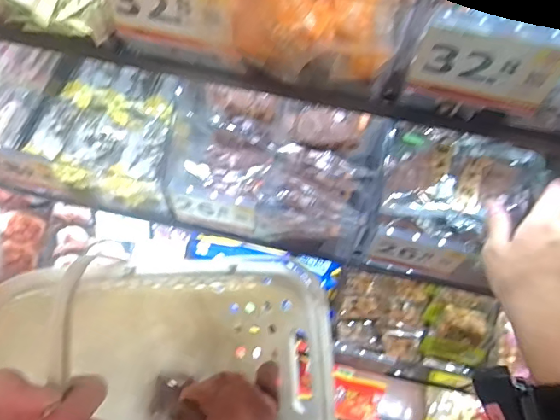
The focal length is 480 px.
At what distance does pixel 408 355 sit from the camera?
69.6cm

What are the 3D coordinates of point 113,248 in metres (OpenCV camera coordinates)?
(-0.239, 0.056, 0.686)

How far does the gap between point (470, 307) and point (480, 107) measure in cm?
41.2

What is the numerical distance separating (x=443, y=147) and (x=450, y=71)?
0.707ft

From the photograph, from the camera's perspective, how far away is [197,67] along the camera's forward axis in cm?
38.7

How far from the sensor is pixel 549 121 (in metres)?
0.350

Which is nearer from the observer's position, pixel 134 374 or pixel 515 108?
pixel 515 108

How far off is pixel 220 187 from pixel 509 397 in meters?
0.325

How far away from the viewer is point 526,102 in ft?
1.095

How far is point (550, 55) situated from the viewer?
0.979 ft

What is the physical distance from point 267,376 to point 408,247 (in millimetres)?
233

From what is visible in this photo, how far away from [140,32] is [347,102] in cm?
16.7

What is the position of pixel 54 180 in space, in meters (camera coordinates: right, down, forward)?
(-0.255, -0.033, 0.537)

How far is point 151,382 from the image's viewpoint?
1.916 feet

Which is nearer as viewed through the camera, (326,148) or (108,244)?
(326,148)

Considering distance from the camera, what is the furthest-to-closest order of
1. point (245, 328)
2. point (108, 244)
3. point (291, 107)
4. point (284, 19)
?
point (108, 244), point (245, 328), point (291, 107), point (284, 19)

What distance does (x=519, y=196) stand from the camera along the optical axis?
20.74 inches

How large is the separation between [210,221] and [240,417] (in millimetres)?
221

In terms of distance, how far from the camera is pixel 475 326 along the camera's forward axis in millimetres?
648

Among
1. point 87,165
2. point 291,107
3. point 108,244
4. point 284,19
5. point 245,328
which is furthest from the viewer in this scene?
point 108,244

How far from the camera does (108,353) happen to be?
56.0cm

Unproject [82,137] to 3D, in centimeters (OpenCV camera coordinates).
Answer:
(-23.9, -8.7, 57.5)

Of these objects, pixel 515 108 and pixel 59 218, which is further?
pixel 59 218
